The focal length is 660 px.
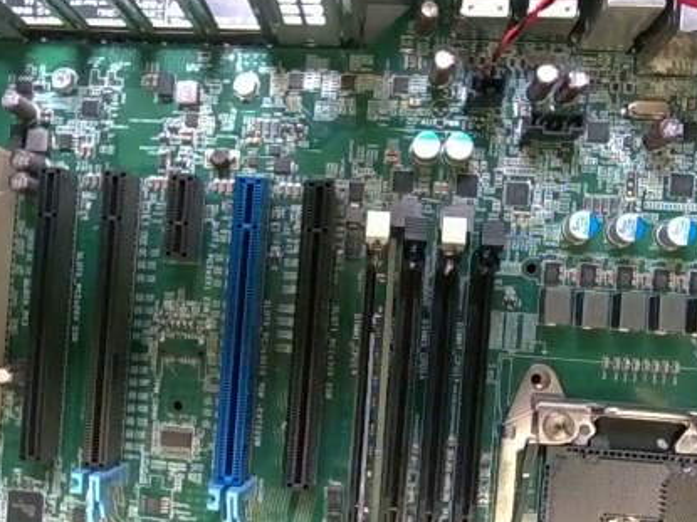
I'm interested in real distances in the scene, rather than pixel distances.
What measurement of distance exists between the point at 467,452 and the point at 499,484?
0.01 metres

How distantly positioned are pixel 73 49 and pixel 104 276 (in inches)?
2.94

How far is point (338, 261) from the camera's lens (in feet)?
0.66

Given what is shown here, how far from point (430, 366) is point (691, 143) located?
0.10 m

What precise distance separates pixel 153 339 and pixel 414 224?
0.09m

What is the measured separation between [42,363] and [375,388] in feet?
0.33

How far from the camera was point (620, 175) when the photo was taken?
19.9 centimetres

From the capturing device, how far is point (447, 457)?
0.630 feet

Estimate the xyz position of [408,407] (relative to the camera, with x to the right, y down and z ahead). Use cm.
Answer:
(1.8, 4.3, 19.4)

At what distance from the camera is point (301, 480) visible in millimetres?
188

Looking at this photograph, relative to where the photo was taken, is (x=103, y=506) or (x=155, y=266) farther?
(x=155, y=266)

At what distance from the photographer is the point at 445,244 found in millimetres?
181

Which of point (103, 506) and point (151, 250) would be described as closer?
point (103, 506)

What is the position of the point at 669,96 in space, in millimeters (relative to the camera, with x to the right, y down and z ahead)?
(93, -47, 201)

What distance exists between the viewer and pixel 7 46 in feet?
0.70

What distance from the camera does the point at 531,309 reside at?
0.646 feet

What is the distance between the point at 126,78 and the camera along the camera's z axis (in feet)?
0.69

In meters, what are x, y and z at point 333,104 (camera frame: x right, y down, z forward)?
(-0.005, -0.047, 0.206)

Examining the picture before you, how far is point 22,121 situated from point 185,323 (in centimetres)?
8.4

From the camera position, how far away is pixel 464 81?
0.670 ft
